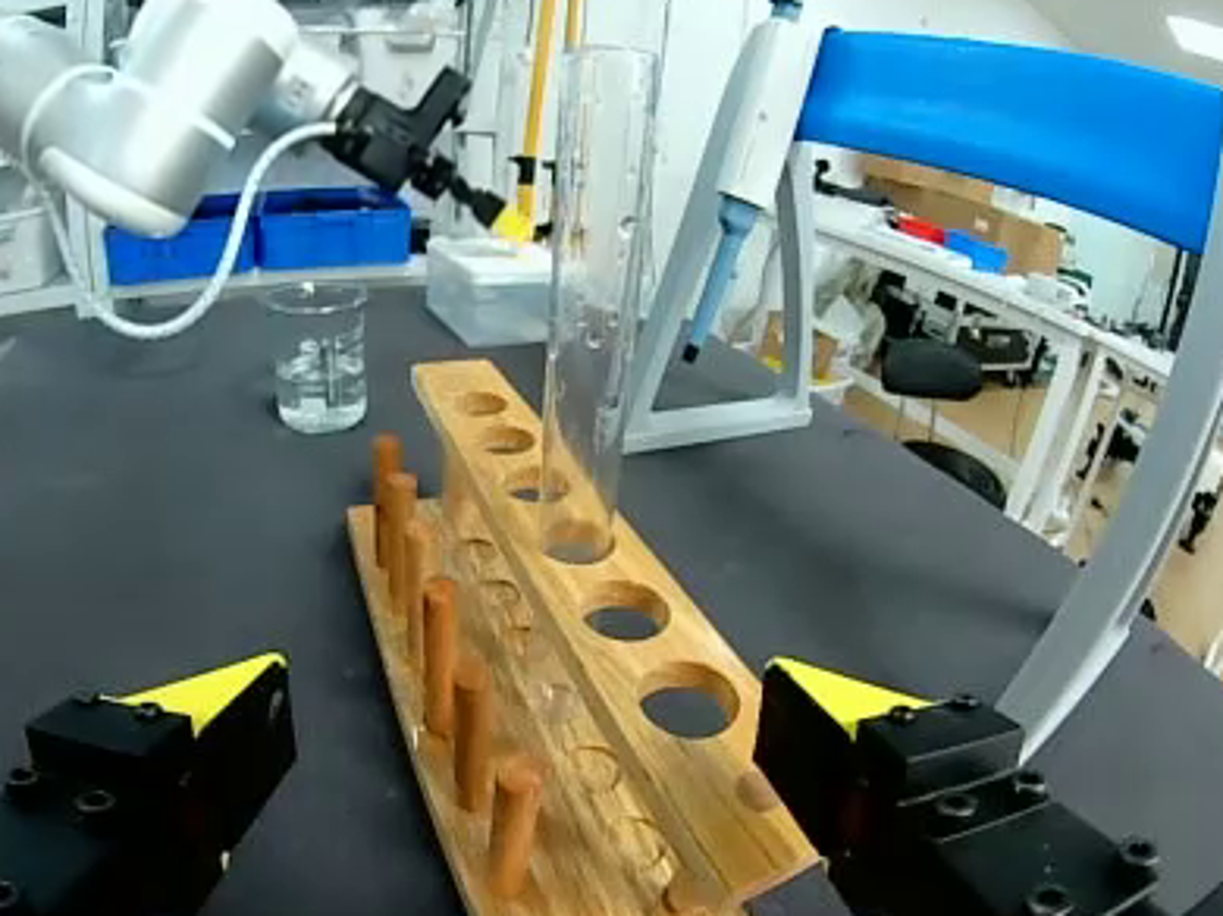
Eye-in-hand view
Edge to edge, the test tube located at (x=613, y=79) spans 2 cm.
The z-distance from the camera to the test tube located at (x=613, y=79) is 12 cm.
